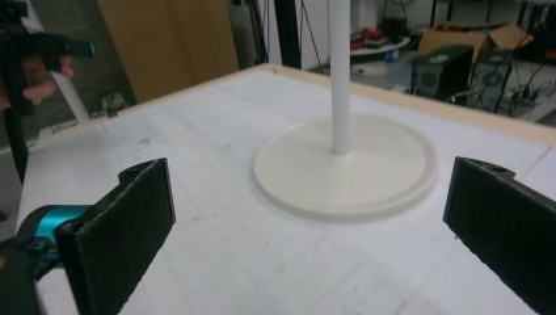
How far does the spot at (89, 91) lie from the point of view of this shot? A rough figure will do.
about 2258 millimeters
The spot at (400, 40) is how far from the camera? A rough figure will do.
about 2840 millimeters
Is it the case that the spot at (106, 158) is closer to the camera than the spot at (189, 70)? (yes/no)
yes
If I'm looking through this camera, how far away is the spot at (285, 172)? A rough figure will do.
about 314 millimeters
